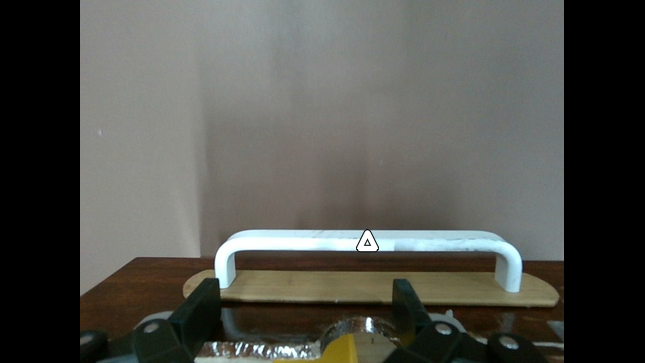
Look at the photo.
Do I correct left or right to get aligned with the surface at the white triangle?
Right

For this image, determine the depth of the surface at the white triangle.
Around 7 inches

